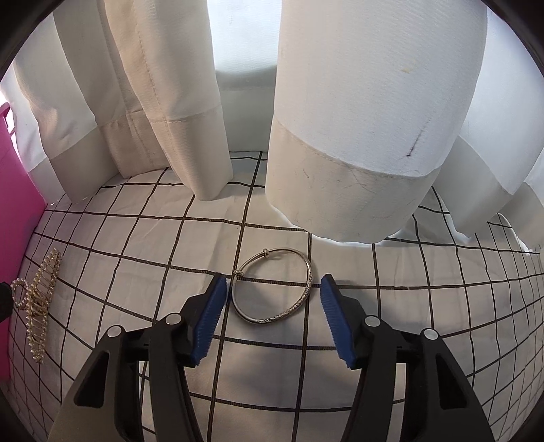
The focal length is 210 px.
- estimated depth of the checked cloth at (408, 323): 107 mm
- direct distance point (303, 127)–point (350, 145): 24 mm
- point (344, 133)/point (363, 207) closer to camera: point (344, 133)
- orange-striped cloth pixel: not visible
